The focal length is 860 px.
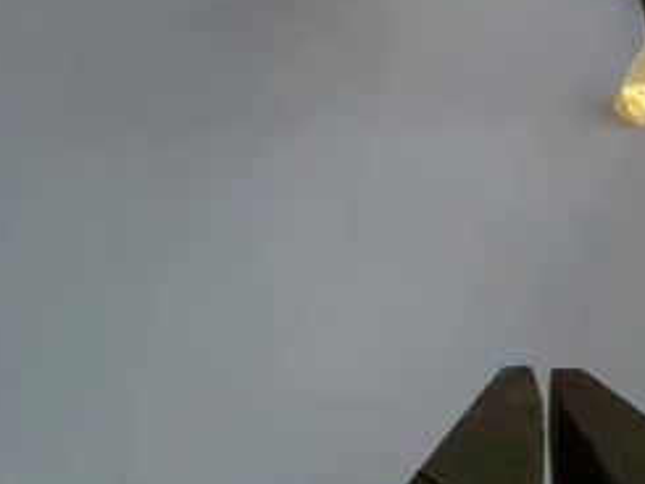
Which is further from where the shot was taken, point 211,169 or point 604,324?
point 211,169

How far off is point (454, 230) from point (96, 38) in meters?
0.199

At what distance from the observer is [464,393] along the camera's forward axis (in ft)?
1.051

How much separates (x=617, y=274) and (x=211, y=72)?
219 mm

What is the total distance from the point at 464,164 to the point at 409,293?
0.095 meters

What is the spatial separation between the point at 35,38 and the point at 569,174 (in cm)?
26.4

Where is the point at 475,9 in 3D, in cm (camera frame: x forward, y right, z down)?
(53.7, 9.6, -14.5)

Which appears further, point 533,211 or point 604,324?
point 533,211

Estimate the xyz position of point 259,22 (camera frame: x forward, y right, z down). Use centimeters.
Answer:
(48.2, -3.1, -11.7)

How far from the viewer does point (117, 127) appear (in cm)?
40.0

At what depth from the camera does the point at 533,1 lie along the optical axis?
56.0cm

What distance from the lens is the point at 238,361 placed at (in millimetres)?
317

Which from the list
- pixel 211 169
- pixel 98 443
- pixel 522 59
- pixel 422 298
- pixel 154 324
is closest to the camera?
pixel 98 443

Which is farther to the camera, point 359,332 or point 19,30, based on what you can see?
point 19,30

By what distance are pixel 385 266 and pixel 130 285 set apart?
100 millimetres

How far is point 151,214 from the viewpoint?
36.4 cm

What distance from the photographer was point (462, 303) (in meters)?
0.353

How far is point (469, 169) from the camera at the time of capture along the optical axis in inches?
16.52

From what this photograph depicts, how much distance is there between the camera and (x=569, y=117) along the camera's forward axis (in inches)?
18.43

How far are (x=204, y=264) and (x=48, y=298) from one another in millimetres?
56

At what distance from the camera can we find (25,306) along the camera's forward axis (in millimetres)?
322

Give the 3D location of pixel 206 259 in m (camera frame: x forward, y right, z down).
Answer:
(0.351, -0.043, 0.007)

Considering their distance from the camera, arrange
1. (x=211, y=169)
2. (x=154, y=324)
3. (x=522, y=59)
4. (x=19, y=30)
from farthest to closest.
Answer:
(x=522, y=59) → (x=19, y=30) → (x=211, y=169) → (x=154, y=324)
